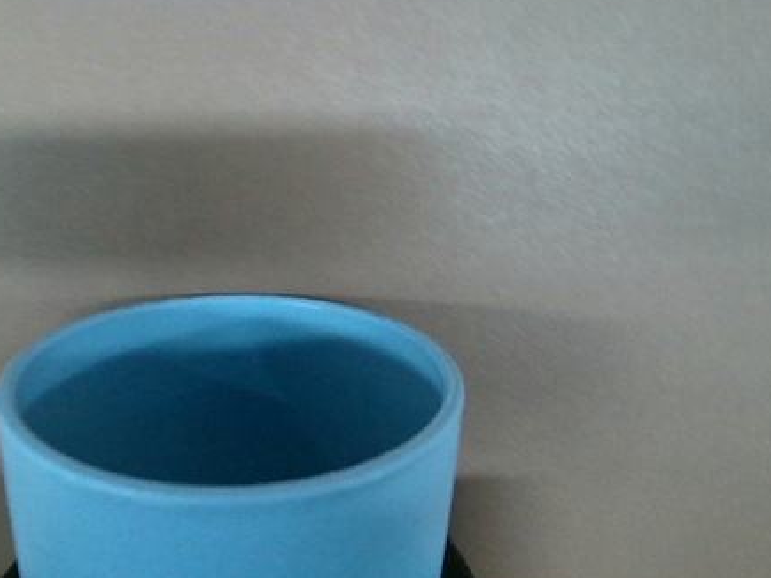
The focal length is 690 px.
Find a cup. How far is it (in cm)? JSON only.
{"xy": [229, 463], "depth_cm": 16.4}
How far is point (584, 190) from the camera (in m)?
0.152
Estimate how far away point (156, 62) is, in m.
0.151
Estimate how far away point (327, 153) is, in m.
0.153
